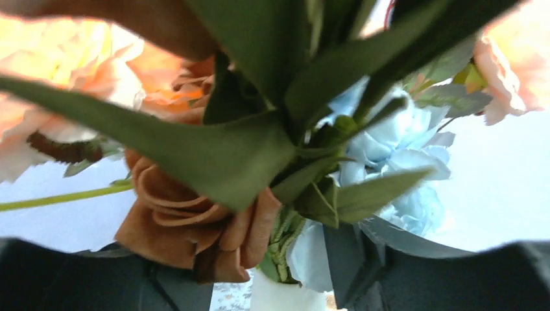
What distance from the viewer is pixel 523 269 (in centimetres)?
3.2

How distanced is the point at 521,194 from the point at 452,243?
0.427 ft

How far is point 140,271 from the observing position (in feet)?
0.198

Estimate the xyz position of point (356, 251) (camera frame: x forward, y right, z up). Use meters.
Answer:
(0.085, 0.024, -0.028)

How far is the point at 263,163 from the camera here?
0.072 meters

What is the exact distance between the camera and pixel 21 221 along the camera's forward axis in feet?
0.988

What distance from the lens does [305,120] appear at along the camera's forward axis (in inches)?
2.88

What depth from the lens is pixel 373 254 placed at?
71mm

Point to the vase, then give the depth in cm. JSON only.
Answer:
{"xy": [285, 299], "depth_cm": 25.6}

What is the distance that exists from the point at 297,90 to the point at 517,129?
19.33 inches

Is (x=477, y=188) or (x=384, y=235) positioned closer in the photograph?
(x=384, y=235)

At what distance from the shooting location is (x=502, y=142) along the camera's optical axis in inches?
16.47

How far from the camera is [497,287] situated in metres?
0.036

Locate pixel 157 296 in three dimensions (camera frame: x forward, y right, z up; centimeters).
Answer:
(6.8, -2.9, -3.4)

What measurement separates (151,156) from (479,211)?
54.1 cm

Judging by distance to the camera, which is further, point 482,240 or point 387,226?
point 482,240

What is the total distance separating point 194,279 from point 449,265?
0.077 m

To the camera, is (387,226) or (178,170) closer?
(178,170)
